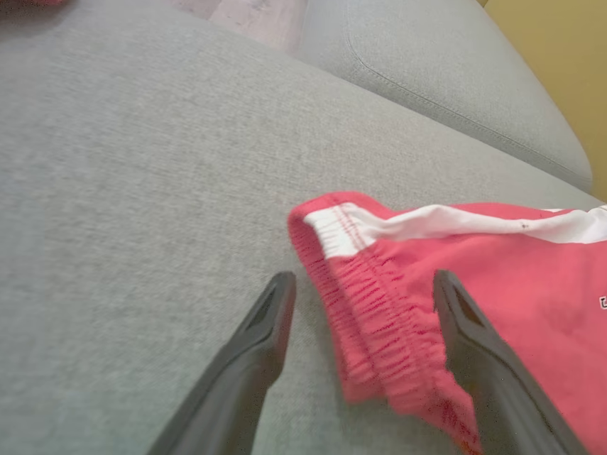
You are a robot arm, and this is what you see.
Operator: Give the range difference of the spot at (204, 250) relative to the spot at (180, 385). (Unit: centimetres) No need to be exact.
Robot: 3cm.
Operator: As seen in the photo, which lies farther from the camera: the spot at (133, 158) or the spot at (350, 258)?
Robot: The spot at (133, 158).
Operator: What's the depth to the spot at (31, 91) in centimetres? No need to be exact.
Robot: 18cm.
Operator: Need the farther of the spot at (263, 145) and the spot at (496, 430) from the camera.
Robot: The spot at (263, 145).
